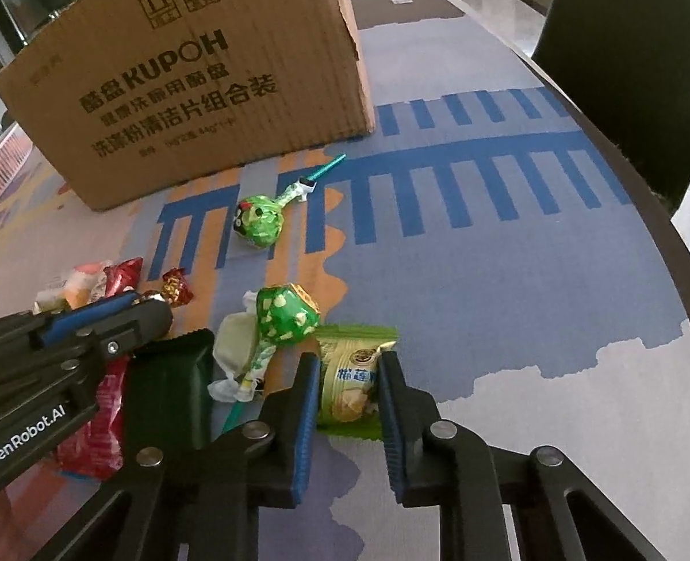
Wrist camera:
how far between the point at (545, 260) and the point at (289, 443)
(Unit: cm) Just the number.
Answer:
13
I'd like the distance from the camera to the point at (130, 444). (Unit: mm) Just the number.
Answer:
123
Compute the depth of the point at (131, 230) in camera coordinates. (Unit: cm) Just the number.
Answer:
21
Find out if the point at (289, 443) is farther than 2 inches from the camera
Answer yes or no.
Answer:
yes
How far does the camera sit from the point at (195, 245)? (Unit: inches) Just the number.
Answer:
7
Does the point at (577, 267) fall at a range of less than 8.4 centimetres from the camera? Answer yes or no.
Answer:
no
